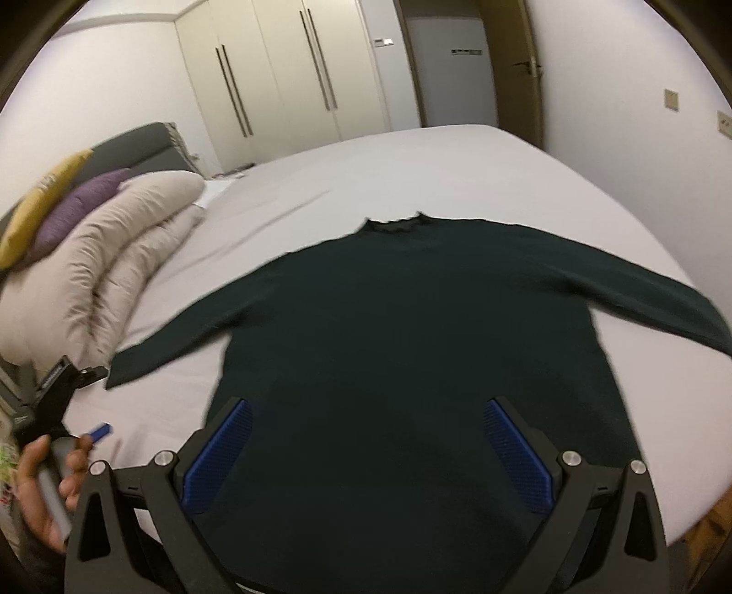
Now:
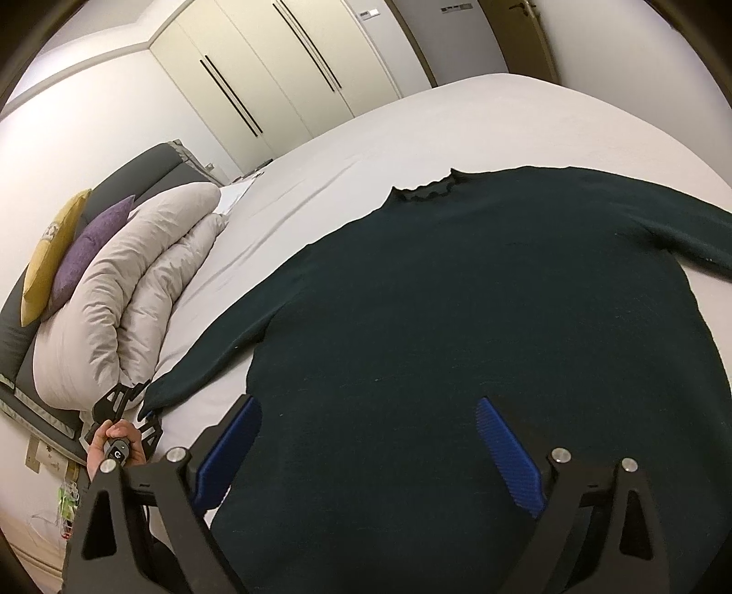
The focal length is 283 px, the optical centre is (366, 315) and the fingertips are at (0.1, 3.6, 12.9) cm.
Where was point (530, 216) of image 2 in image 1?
[472, 259]
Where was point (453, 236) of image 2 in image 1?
[409, 265]
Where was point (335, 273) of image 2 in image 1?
[309, 280]
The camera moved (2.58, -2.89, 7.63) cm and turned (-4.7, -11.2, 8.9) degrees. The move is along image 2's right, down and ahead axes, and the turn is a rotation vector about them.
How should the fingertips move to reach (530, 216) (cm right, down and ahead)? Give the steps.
Match in image 1: (472, 259)
Lens distortion: too large to triangulate
Depth ≈ 24.3 cm
Right of the camera ≈ 16.9 cm
Down from the camera ≈ -10.2 cm
From the fingertips = (right, down, depth) − fingertips = (16.9, -10.2, 24.3) − (0.1, 3.6, 12.9) = (16.8, -13.8, 11.4) cm
Would closing now pinch that exact spot? no
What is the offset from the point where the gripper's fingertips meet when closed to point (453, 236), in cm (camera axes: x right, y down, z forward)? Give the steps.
Match in image 1: (409, 265)
Lens distortion: small
Corrected for the turn = (409, 265) rotated by (4.7, 11.2, -8.9) degrees = (458, 227)
Parallax in y = 227 − 236 = -9 px, too small to triangulate
Depth ≈ 28.9 cm
Right of the camera ≈ 9.4 cm
Down from the camera ≈ -8.6 cm
From the fingertips = (right, down, depth) − fingertips = (9.4, -8.6, 28.9) − (0.1, 3.6, 12.9) = (9.3, -12.2, 16.0) cm
Would closing now pinch that exact spot? no
